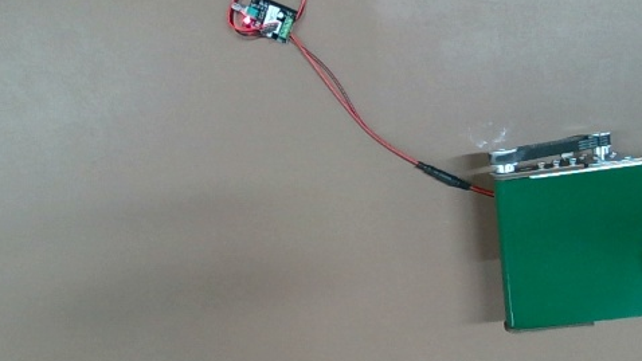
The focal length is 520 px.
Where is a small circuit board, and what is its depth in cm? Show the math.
Position in the image: (267, 16)
Edges: (246, 9), (291, 28)
Size in the image = √((291 − 246)² + (28 − 9)²) = 49 px
Real size ≈ 5.0 cm
Distance from the camera = focal length × real size ÷ size in the image = 520 × 5.0 ÷ 49 = 53.1 cm
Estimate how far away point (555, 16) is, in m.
0.519
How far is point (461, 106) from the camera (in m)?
0.540
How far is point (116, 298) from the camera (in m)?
0.605
